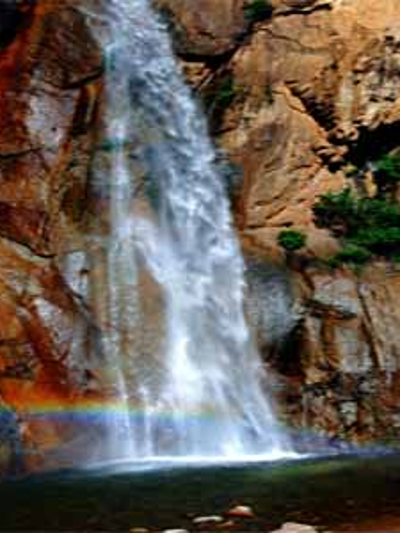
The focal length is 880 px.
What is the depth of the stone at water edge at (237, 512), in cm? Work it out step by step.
Edge pixels: (224, 512), (254, 512)
True size ≈ 36.2 cm
Apparent size = 254 - 224 = 30 px
Distance from the camera = focal length · true size / apparent size = 880 · 36.2 / 30 = 1061.9 cm
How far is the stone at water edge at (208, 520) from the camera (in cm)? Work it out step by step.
Edge pixels: (192, 521), (224, 519)
True size ≈ 37.6 cm
Apparent size = √((224 - 192)² + (521 - 519)²) = 32 px
Distance from the camera = focal length · true size / apparent size = 880 · 37.6 / 32 = 1034.0 cm
